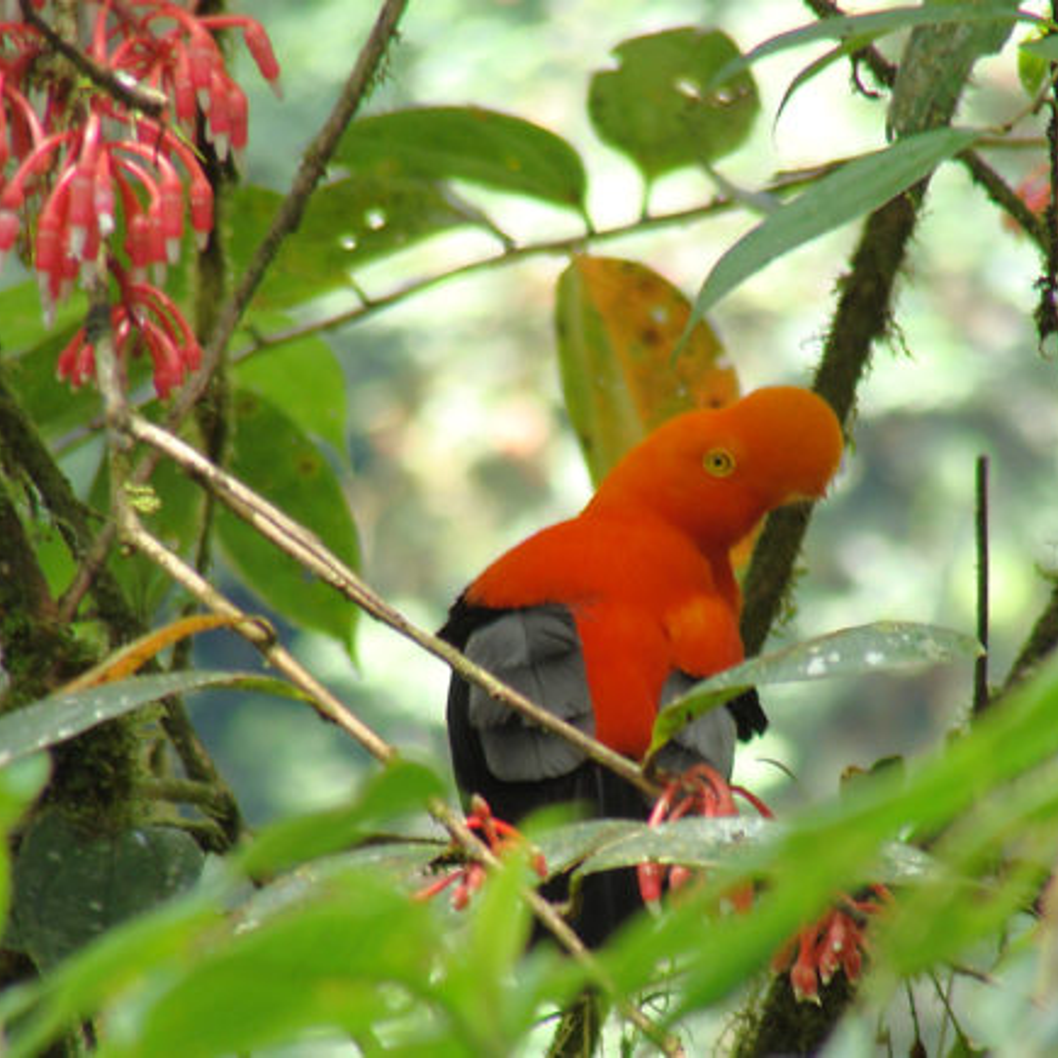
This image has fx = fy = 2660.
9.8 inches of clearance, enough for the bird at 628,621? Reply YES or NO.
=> YES
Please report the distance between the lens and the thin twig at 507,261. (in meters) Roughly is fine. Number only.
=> 1.03
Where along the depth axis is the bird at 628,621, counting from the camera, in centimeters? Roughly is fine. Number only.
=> 104
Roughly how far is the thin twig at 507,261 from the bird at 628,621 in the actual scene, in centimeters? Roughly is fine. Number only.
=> 15
